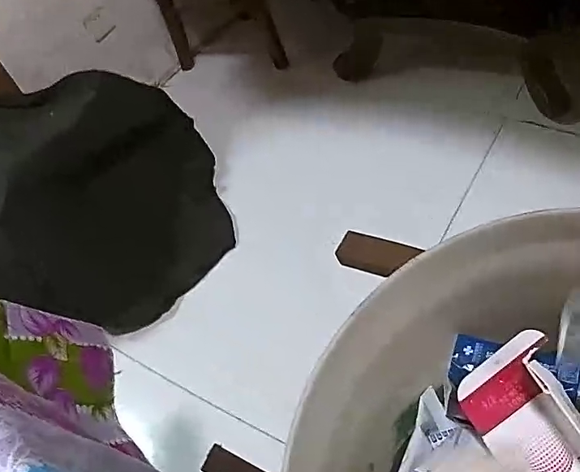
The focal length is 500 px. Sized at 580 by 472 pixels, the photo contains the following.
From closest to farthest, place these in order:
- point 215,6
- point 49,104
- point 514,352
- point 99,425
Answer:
point 514,352 < point 99,425 < point 49,104 < point 215,6

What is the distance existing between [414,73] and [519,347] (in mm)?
1069

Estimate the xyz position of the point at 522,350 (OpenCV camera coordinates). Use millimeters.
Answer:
(107, 50, 209)

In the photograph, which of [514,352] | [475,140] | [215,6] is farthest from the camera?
[215,6]

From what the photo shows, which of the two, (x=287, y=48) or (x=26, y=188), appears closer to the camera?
(x=26, y=188)

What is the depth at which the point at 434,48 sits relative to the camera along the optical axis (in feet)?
3.987

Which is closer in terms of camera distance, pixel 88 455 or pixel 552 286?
pixel 552 286

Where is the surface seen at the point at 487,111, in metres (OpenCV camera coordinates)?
(0.407, -0.283, 0.995)

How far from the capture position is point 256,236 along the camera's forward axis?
96.5cm

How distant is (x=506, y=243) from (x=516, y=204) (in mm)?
677

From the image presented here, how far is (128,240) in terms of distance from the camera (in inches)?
38.16

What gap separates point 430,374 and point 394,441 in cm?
4.3

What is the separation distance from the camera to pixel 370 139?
1043 millimetres

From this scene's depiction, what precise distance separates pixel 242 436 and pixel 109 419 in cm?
29.1

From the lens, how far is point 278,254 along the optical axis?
2.993ft

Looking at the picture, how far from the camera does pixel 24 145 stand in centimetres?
97.3

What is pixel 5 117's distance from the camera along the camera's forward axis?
1.099 m

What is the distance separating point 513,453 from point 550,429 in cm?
2.3

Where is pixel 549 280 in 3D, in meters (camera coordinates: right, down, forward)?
(0.126, 0.017, 0.220)

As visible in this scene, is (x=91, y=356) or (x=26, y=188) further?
(x=26, y=188)

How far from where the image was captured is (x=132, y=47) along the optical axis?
147.2 cm

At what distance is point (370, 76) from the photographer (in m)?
1.203

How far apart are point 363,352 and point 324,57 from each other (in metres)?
1.270
